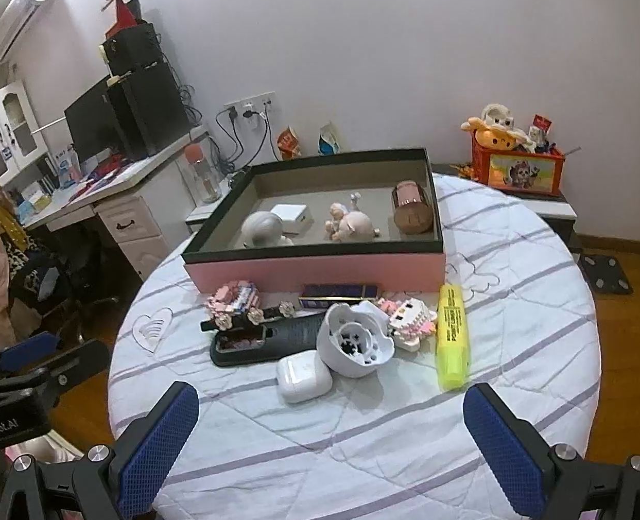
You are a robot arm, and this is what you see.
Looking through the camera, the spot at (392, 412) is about 8.3 in away.
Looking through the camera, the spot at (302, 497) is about 6.7 in away.
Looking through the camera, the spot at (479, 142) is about 36.6 in away.
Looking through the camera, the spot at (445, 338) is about 9.3 in away.
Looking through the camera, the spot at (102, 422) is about 40.7 in away.
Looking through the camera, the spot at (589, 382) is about 7.0 in away.
